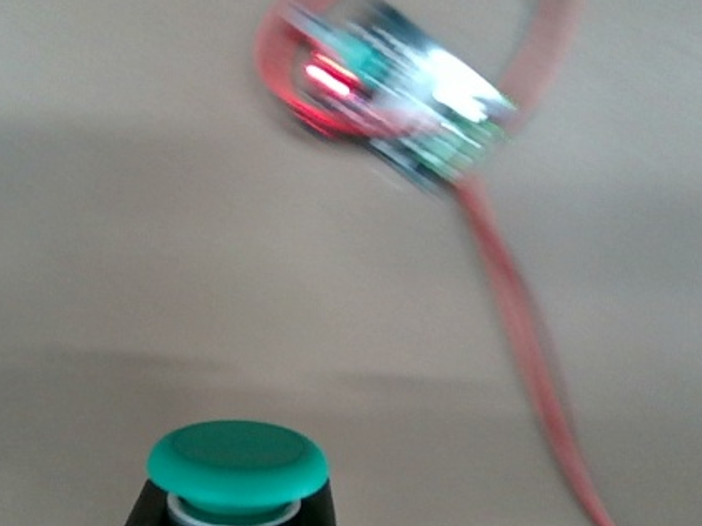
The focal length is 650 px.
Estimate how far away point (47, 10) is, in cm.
19.1
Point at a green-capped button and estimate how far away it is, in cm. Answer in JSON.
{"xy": [237, 468], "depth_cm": 12.5}
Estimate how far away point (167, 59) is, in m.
0.19
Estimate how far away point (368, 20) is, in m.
0.19
